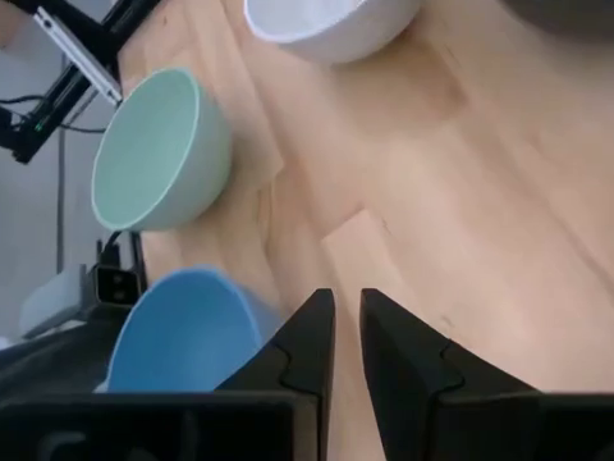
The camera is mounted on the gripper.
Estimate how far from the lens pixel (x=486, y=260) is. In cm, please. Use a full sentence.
The range from the camera to pixel (x=486, y=260) is 23.2 cm.
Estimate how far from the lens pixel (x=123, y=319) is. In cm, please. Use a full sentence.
The range from the camera to pixel (x=123, y=319) is 39.3 cm.
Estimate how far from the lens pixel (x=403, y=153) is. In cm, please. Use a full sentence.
The range from the camera to pixel (x=403, y=153) is 28.3 cm.
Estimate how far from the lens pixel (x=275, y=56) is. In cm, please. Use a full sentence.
The range from the camera to pixel (x=275, y=56) is 40.0 cm.
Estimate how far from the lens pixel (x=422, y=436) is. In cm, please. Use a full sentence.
The range from the camera to pixel (x=422, y=436) is 6.3 cm.
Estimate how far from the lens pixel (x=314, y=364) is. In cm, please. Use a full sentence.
The range from the camera to pixel (x=314, y=364) is 6.7 cm.
